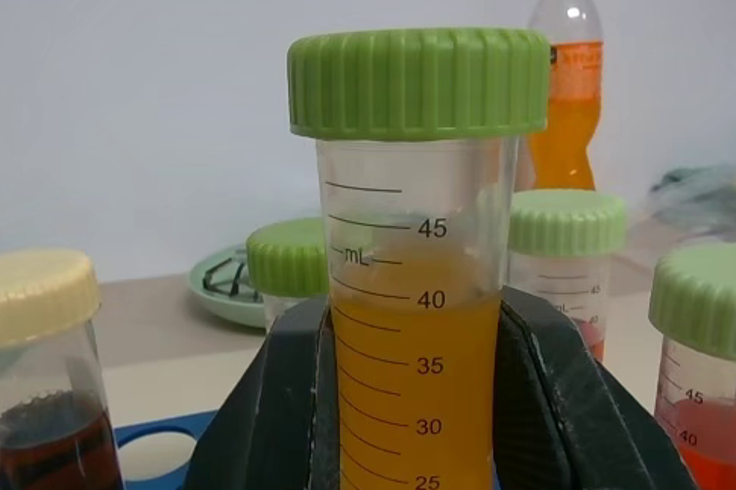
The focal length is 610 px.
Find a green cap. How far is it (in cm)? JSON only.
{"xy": [440, 84], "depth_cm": 6.9}
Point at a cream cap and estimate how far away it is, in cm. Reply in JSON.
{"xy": [12, 299], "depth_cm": 12.8}
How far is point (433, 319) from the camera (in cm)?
8.1
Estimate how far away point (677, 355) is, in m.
0.120
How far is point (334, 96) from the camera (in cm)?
7.4
